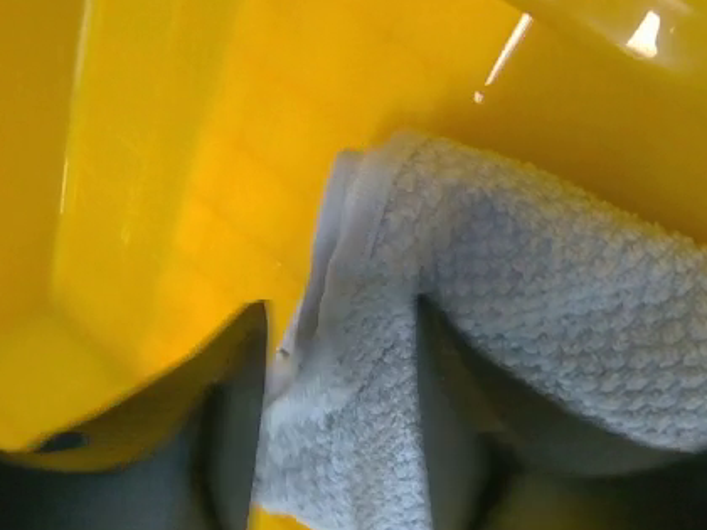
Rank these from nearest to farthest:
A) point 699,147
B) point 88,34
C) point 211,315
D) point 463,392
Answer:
point 463,392
point 699,147
point 88,34
point 211,315

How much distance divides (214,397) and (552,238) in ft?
0.228

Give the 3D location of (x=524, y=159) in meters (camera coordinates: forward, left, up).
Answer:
(0.138, -0.036, 0.022)

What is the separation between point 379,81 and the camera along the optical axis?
14.8 centimetres

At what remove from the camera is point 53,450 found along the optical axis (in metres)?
0.070

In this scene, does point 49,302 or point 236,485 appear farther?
point 49,302

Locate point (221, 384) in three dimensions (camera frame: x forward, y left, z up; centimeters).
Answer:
(9.7, 1.9, -1.7)

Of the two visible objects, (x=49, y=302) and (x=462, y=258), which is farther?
(x=49, y=302)

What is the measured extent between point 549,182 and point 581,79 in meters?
0.020

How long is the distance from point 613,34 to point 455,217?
4.4cm

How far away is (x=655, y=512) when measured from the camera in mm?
42

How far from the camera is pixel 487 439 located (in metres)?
0.079

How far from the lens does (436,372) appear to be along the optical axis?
117 mm

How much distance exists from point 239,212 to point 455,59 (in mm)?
81

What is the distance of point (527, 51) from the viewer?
0.128 meters

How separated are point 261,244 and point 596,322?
99mm

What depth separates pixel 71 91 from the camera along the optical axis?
203 millimetres

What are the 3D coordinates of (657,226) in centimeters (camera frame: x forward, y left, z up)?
(12.3, -5.7, 0.7)

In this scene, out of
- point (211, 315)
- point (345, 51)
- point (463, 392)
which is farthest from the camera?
point (211, 315)

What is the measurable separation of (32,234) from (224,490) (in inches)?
6.78

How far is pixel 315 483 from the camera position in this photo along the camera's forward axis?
0.557 ft

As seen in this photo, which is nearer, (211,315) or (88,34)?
(88,34)

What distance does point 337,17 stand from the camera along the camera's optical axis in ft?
0.481
